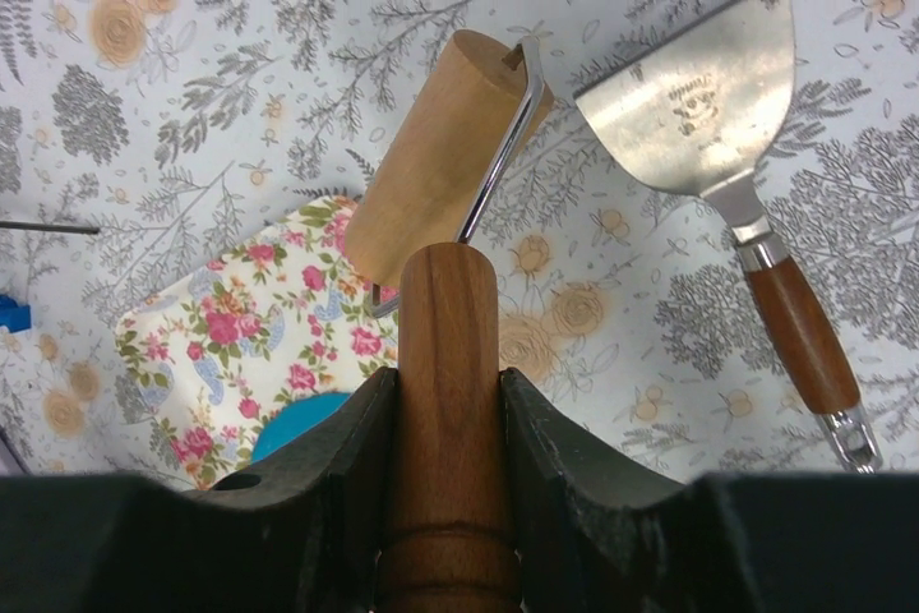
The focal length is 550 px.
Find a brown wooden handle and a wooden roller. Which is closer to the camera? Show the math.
Brown wooden handle: pixel (790, 309), depth ≈ 25.3 cm
Wooden roller: pixel (418, 198), depth ≈ 19.0 cm
Comparison: 19.0 < 25.3
Closer: wooden roller
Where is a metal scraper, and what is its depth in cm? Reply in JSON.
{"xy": [684, 114], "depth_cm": 24.7}
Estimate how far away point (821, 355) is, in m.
0.252
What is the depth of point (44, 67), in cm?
35.8
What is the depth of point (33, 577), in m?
0.030
